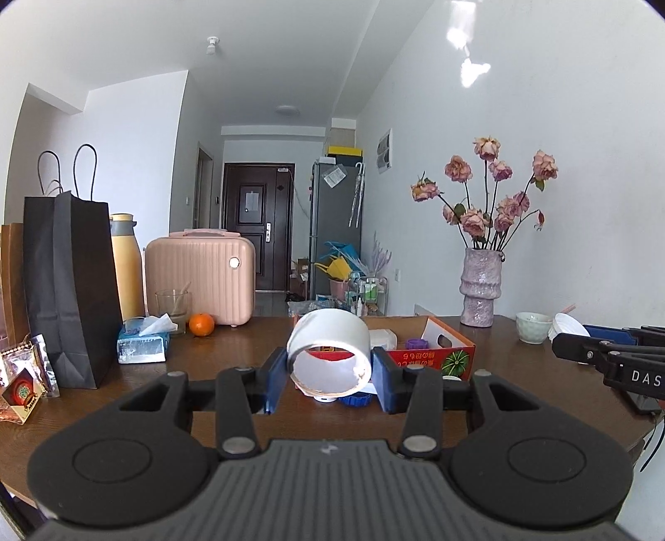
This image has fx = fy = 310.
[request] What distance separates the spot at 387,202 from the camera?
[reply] ~252 cm
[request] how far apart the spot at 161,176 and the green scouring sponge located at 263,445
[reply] Not visible
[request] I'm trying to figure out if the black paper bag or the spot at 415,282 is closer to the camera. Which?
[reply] The black paper bag
